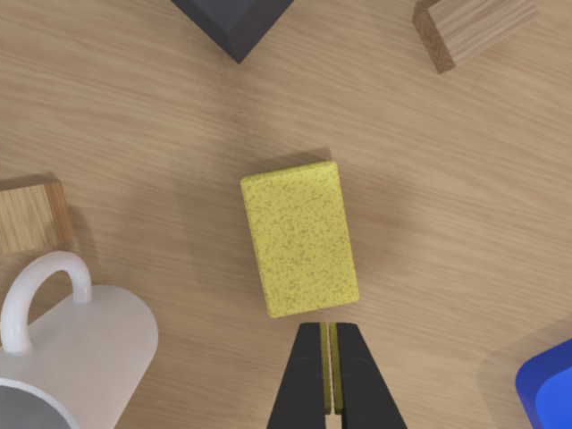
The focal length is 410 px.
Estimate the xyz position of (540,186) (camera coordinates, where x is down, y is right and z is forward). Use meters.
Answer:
(-0.019, 0.172, 0.273)

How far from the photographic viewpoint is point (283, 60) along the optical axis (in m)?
0.25

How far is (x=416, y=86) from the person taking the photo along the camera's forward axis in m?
0.26

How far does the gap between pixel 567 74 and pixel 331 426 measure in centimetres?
29.0

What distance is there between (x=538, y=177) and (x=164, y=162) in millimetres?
247

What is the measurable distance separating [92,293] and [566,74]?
333 millimetres

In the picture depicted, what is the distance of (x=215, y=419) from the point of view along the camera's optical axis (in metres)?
0.29

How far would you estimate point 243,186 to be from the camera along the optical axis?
0.24 m

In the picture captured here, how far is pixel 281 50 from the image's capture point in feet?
0.83

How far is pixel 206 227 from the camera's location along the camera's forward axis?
0.884ft

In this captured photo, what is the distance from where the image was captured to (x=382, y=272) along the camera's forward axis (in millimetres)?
279

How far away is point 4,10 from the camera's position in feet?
0.80

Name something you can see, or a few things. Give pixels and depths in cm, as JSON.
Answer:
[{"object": "sponge", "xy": [300, 238], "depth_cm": 24.4}, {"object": "mug", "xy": [58, 361], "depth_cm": 18.6}, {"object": "block", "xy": [469, 28], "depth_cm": 22.9}]

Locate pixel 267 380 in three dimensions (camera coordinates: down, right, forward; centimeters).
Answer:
(11.7, -1.3, 29.0)

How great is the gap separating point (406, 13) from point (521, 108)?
0.10 meters
